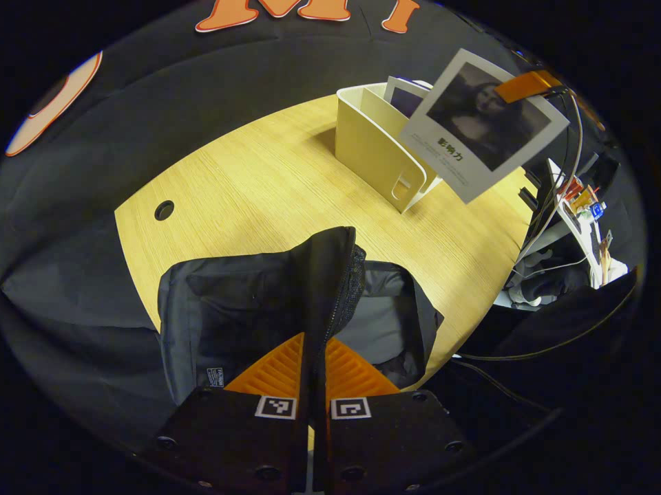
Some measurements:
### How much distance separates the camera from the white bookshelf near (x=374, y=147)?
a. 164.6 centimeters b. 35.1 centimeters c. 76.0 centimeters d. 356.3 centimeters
b

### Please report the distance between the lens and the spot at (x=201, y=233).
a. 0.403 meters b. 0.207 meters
a

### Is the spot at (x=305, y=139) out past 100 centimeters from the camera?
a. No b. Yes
a

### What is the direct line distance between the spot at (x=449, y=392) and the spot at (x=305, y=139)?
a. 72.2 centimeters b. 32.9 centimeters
a

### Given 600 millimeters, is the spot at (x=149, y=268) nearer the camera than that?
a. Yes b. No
a

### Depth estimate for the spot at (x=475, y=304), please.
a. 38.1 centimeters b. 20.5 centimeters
a

